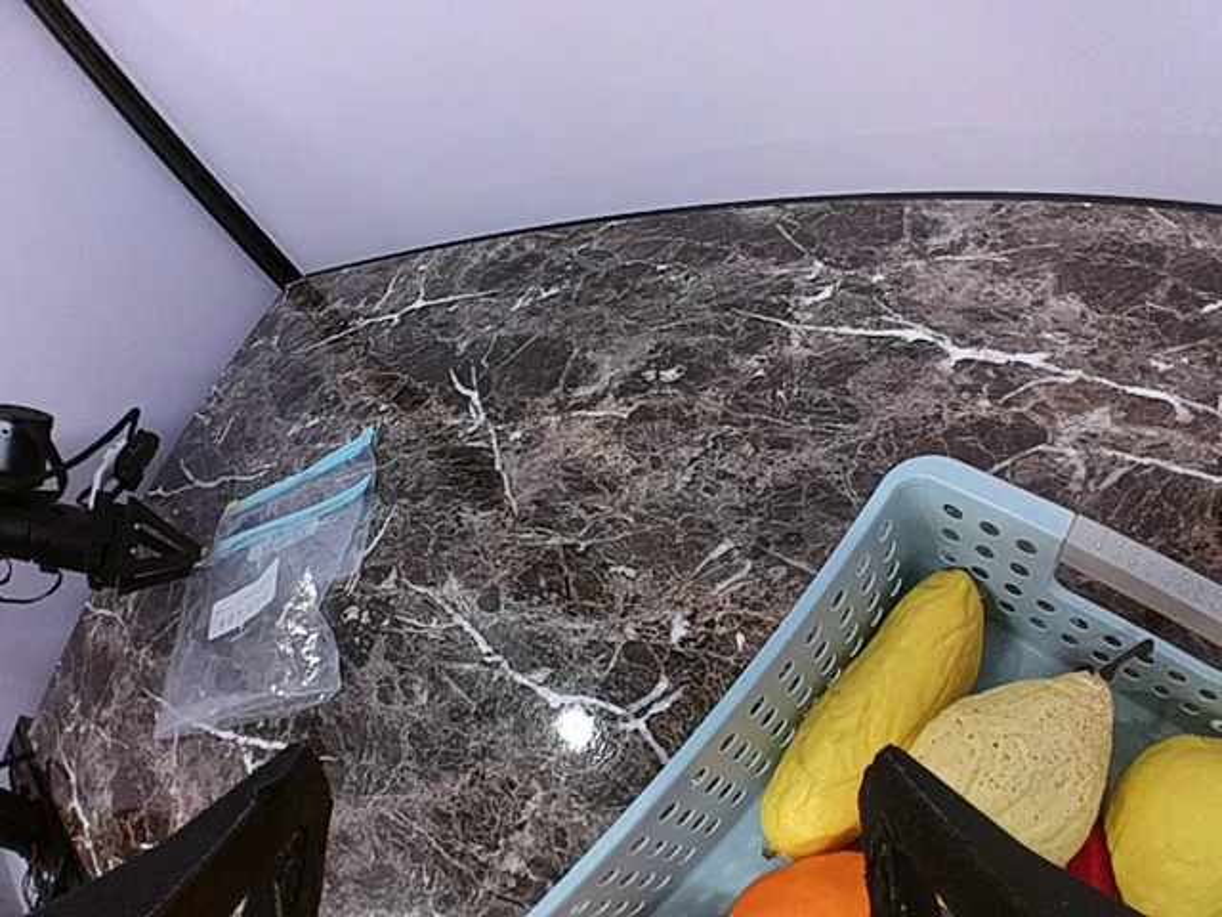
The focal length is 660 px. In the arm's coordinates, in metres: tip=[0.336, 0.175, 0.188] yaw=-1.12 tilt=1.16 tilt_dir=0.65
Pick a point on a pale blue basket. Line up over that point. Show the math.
Pale blue basket: at (680, 854)
Spot straight below the gripper: (767, 843)
Gap right in the picture ≈ -0.034 m
Gap up in the picture ≈ 0.000 m
Picture right, in the arm's axes = (cos(yaw), sin(yaw)) = (cos(-1.12), sin(-1.12)) = (0.436, -0.900)
Picture up, in the arm's axes = (-sin(yaw), cos(yaw)) = (0.900, 0.436)
Move = gap right * picture right + gap up * picture up = -0.034 * (0.436, -0.900) + 0.000 * (0.900, 0.436) = (-0.015, 0.031) m
Goal = tip + move = (0.336, 0.175) + (-0.015, 0.031) = (0.321, 0.206) m
Distance to move = sqrt((-0.015)^2 + 0.031^2) = 0.034 m
Lined up before moving (within 0.02 m)? 0.034 >= 0.02, so no
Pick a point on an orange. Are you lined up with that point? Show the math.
Orange: at (821, 887)
Spot straight below the gripper: (767, 843)
Gap right in the picture ≈ 0.020 m
Gap up in the picture ≈ -0.019 m
Picture right, in the arm's axes = (cos(yaw), sin(yaw)) = (cos(-1.12), sin(-1.12)) = (0.436, -0.900)
Picture up, in the arm's axes = (-sin(yaw), cos(yaw)) = (0.900, 0.436)
Move = gap right * picture right + gap up * picture up = 0.020 * (0.436, -0.900) + (-0.019) * (0.900, 0.436) = (-0.008, -0.026) m
Goal = tip + move = (0.336, 0.175) + (-0.008, -0.026) = (0.328, 0.149) m
Distance to move = sqrt((-0.008)^2 + (-0.026)^2) = 0.027 m
Lined up (within 0.02 m)? 0.027 >= 0.02, so no
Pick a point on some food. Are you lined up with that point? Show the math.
Food: at (919, 663)
Spot straight below the gripper: (767, 843)
Gap right in the picture ≈ 0.062 m
Gap up in the picture ≈ 0.052 m
Picture right, in the arm's axes = (cos(yaw), sin(yaw)) = (cos(-1.12), sin(-1.12)) = (0.436, -0.900)
Picture up, in the arm's axes = (-sin(yaw), cos(yaw)) = (0.900, 0.436)
Move = gap right * picture right + gap up * picture up = 0.062 * (0.436, -0.900) + 0.052 * (0.900, 0.436) = (0.074, -0.033) m
Goal = tip + move = (0.336, 0.175) + (0.074, -0.033) = (0.410, 0.142) m
Distance to move = sqrt(0.074^2 + (-0.033)^2) = 0.081 m
Lined up (within 0.02 m)? 0.081 >= 0.02, so no
